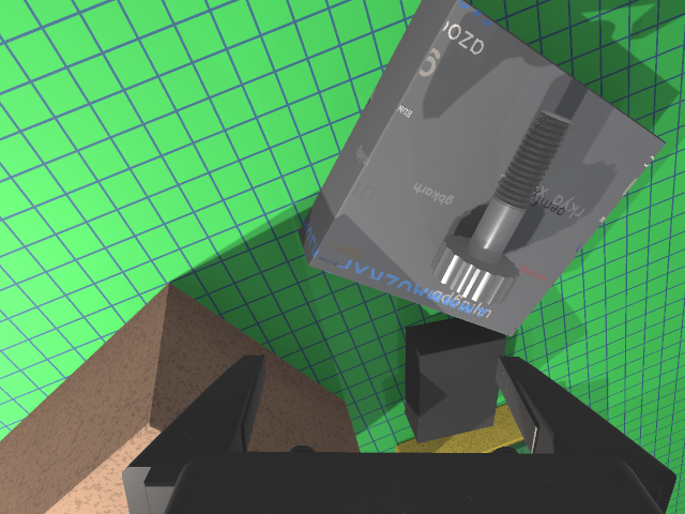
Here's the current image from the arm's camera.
[request] you're the gripper. is the block @ <451, 377> less than 120 millimeters from your fingertips? Format: JSON
[reply] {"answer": false}
[request] you're the gripper. is the bolt less than 200 millimeters from your fingertips? Format: JSON
[reply] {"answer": true}
[request] you're the gripper. is the box @ <457, 161> less than 200 millimeters from your fingertips? Format: JSON
[reply] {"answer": true}
[request] you're the gripper. is the box @ <141, 399> less than 300 millimeters from your fingertips? Format: JSON
[reply] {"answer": true}
[request] you're the gripper. is the surface at <583, 195> less than 76 millimeters from your fingertips? Format: JSON
[reply] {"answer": false}
[request] you're the gripper. is the surface at <517, 14> less than 100 millimeters from your fingertips? Format: JSON
[reply] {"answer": false}
[request] In this image, how far are the gripper's fingertips from the surface at <675, 289> in millimeters? Format: JSON
[reply] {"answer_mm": 322}
